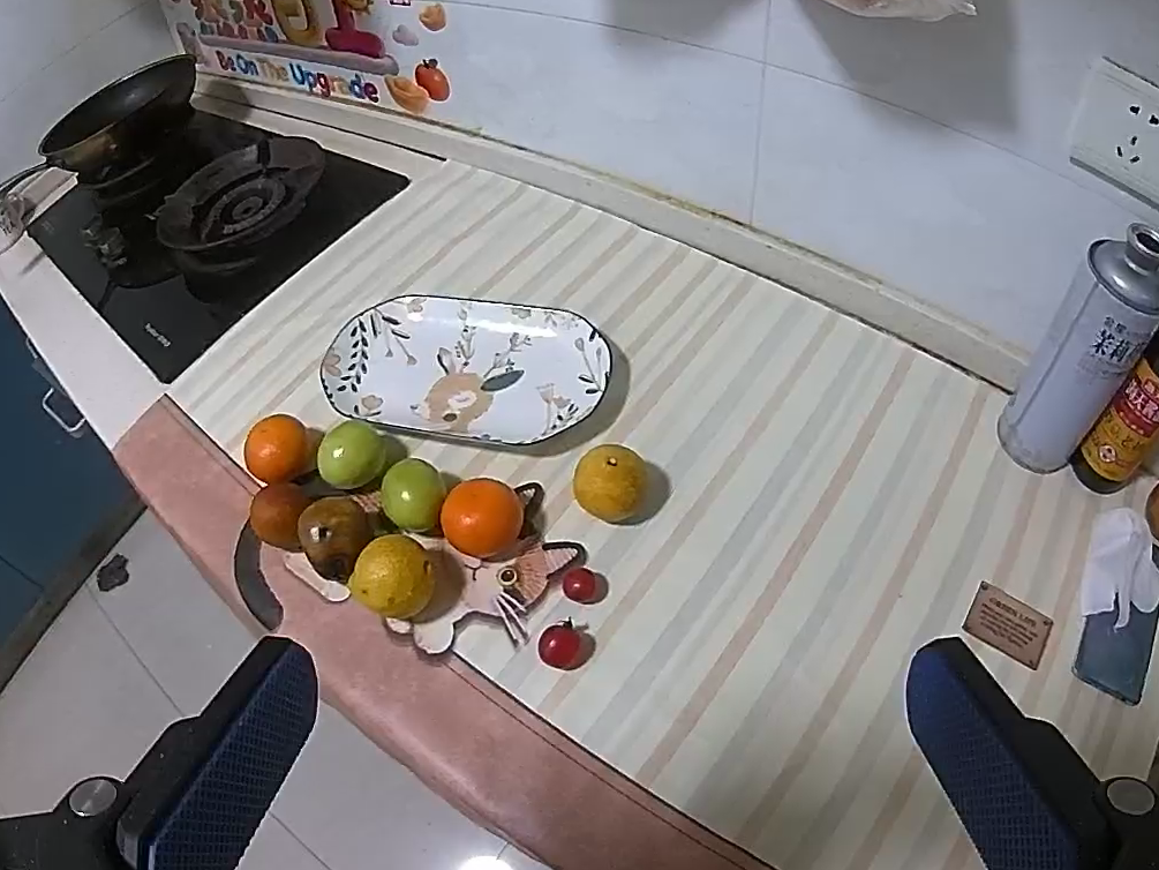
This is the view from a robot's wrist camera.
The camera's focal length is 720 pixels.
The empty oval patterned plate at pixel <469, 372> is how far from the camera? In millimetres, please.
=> I'd say 655 millimetres.
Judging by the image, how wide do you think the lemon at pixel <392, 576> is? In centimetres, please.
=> That'd be about 6.4 centimetres.
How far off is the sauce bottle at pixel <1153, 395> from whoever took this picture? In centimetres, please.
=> I'd say 44.8 centimetres.
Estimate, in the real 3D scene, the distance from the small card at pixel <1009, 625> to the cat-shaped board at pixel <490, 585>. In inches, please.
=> roughly 16.3 inches
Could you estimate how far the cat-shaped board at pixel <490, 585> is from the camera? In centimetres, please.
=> Roughly 53.9 centimetres from the viewpoint.
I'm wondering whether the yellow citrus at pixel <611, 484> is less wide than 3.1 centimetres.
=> No.
